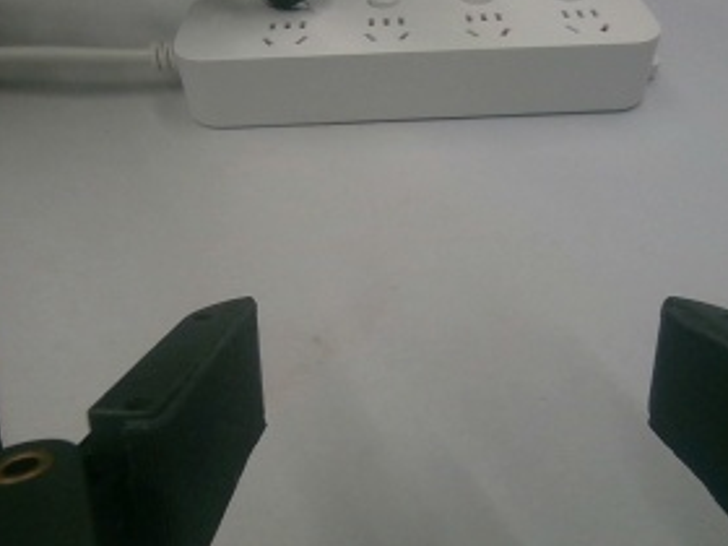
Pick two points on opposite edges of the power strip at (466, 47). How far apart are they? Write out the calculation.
Actual size ~ 19.1 cm
Opposite edges: (178, 60), (656, 39)
Size in pixels = sqrt((656 - 178)**2 + (60 - 39)**2) = 478 px
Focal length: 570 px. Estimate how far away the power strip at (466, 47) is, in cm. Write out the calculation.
Depth = focal length * actual size / size in pixels = 570 * 19.1 / 478 = 22.8 cm
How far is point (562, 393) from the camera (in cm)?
15.7
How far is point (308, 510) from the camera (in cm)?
13.6
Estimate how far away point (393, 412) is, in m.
0.154
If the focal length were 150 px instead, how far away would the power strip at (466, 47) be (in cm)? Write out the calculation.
Depth = focal length * actual size / size in pixels = 150 * 19.1 / 478 = 6.0 cm
